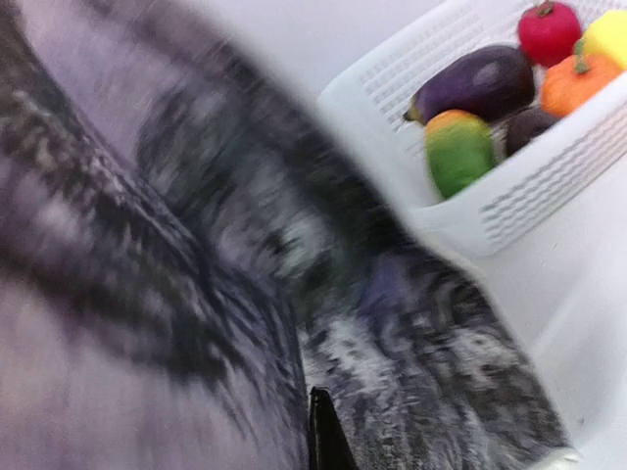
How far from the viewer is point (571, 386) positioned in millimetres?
142

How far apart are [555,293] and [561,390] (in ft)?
0.20

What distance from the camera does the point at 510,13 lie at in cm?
27.0

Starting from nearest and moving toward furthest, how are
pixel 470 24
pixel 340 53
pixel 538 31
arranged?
pixel 538 31
pixel 470 24
pixel 340 53

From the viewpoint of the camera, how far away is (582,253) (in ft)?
0.58

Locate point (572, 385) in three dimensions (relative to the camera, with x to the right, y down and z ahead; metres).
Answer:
(0.156, 0.088, 0.141)

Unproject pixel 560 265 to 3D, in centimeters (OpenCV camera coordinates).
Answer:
(16.7, 2.0, 17.8)

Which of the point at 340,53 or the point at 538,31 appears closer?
the point at 538,31

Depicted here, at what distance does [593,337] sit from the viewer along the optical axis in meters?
0.15

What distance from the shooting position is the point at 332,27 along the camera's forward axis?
0.33 meters

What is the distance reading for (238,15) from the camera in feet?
0.96

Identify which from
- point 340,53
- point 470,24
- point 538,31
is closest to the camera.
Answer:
point 538,31

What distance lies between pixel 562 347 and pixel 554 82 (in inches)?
7.37

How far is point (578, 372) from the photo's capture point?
0.469 feet

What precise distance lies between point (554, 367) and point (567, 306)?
0.135 feet

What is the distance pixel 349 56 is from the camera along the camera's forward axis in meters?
0.35

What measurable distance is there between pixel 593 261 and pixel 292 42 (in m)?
0.34

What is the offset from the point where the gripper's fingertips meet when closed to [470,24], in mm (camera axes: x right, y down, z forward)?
(163, -261, 168)

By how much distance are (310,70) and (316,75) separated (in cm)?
1.0

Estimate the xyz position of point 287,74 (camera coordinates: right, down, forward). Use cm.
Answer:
(-2.1, -17.3, 33.4)

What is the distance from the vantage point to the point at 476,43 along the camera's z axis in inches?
10.60

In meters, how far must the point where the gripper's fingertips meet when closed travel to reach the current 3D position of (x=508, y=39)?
0.39

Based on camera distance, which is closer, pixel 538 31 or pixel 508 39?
pixel 538 31

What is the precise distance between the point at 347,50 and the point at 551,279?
1.038 ft

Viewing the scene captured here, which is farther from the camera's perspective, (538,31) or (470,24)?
(470,24)
